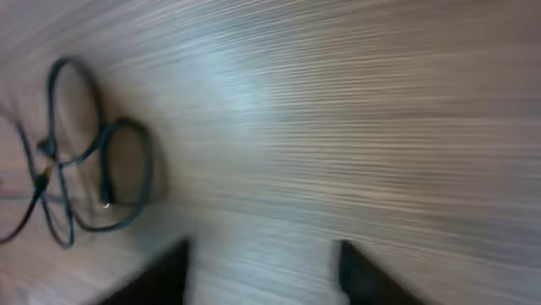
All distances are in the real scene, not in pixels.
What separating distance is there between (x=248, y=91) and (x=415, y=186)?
0.374 ft

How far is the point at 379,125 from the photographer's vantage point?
0.147 m

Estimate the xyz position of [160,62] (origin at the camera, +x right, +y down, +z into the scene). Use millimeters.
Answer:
(-83, -69, 212)

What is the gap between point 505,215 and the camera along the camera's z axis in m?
0.129

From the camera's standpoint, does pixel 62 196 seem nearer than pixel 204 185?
No

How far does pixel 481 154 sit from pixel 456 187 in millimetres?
20

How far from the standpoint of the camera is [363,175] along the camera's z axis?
0.516 feet

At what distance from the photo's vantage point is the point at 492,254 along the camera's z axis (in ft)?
0.444

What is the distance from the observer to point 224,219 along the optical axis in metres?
0.216

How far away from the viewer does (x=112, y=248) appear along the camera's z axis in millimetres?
309

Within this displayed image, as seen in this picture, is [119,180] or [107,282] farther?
[107,282]

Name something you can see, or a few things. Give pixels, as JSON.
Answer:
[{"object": "cables", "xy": [84, 161]}]

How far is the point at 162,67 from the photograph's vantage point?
0.212 metres

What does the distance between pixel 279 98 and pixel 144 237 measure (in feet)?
0.668

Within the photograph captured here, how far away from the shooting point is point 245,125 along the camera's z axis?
7.38 inches

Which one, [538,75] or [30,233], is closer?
[538,75]

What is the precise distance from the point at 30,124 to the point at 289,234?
0.355 meters

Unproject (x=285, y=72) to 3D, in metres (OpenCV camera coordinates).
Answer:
(0.011, -0.048, 0.166)
